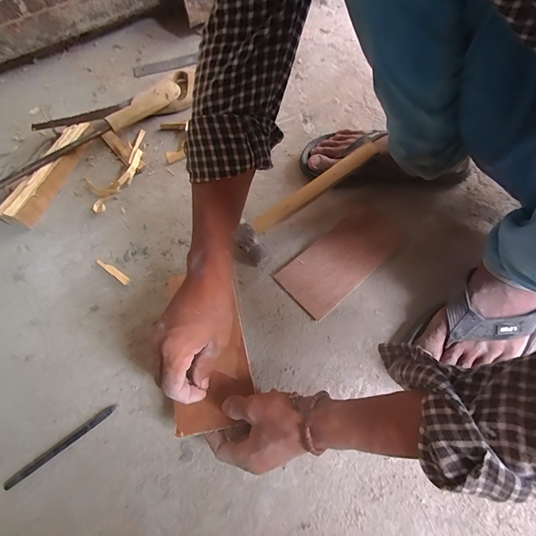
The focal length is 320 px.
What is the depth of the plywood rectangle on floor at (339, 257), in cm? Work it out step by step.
Edges: (295, 302), (388, 218)
Physical size ≈ 18.9 cm
Size in the image = sqrt((388 - 295)^2 + (302 - 218)^2) = 125 px
Depth = focal length * physical size / size in the image = 320 * 18.9 / 125 = 48.4 cm
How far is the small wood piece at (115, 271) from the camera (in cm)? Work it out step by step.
Edges: (97, 259), (128, 284)
Physical size ≈ 6.2 cm
Size in the image = sqrt((128 - 97)^2 + (284 - 259)^2) = 40 px
Depth = focal length * physical size / size in the image = 320 * 6.2 / 40 = 49.6 cm
